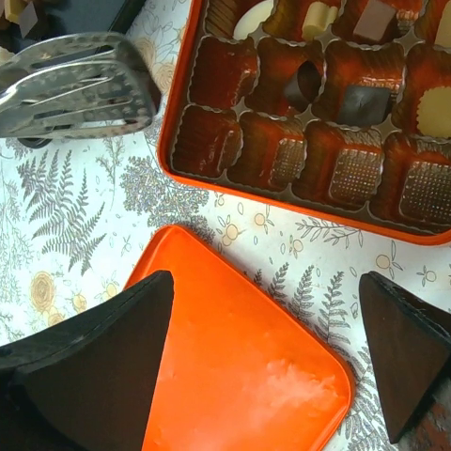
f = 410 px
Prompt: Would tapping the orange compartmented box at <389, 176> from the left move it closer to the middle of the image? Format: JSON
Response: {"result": "no"}

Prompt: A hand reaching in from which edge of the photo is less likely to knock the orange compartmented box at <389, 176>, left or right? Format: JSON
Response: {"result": "left"}

